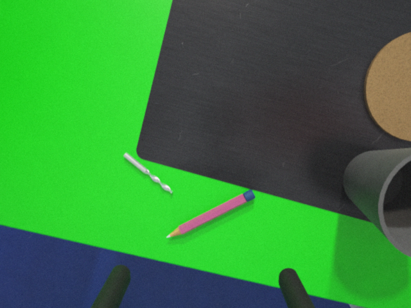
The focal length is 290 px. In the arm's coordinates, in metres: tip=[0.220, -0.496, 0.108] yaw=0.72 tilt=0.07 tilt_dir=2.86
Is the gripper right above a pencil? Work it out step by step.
Pencil: pixel (213, 213)
Spot straight below the gripper: (209, 214)
Offset right in the picture ≈ 0.003 m
Offset up in the picture ≈ 0.002 m
Picture right, in the arm's axes = (cos(yaw), sin(yaw)) = (cos(0.72), sin(0.72)) = (0.752, 0.659)
Picture up, in the arm's axes = (-sin(yaw), cos(yaw)) = (-0.659, 0.752)
Move = offset right · picture right + offset up · picture up = 0.003 · (0.752, 0.659) + 0.002 · (-0.659, 0.752) = (0.001, 0.003) m
Target = tip + move = (0.220, -0.496) + (0.001, 0.003) = (0.221, -0.493) m
Length of the move = √(0.001² + 0.003²) = 0.003 m
Lined up (within 0.02 m)? 0.003 < 0.02, so yes
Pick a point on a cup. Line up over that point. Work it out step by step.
Cup: pixel (372, 186)
Spot straight below the gripper: (209, 214)
Offset right in the picture ≈ 0.113 m
Offset up in the picture ≈ 0.043 m
Picture right, in the arm's axes = (cos(yaw), sin(yaw)) = (cos(0.72), sin(0.72)) = (0.752, 0.659)
Picture up, in the arm's axes = (-sin(yaw), cos(yaw)) = (-0.659, 0.752)
Move = offset right · picture right + offset up · picture up = 0.113 · (0.752, 0.659) + 0.043 · (-0.659, 0.752) = (0.057, 0.107) m
Target = tip + move = (0.220, -0.496) + (0.057, 0.107) = (0.277, -0.389) m
Length of the move = √(0.057² + 0.107²) = 0.121 m
Lined up before moving (within 0.02 m)? 0.121 ≥ 0.02, so no
